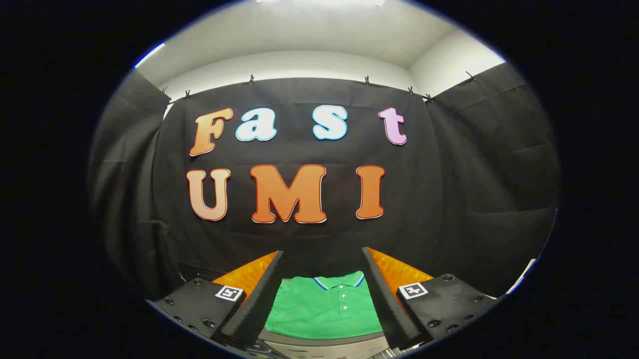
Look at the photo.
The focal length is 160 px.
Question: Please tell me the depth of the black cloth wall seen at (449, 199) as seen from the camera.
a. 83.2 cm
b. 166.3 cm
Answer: a

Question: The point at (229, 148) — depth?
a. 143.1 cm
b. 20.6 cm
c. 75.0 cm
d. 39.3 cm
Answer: c

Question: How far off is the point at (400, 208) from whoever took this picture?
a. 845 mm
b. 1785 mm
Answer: a

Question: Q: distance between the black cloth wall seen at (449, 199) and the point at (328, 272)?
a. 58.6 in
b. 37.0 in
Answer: b

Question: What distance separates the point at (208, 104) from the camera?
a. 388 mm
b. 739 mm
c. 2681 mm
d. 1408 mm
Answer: b

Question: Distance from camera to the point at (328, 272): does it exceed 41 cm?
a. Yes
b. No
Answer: a

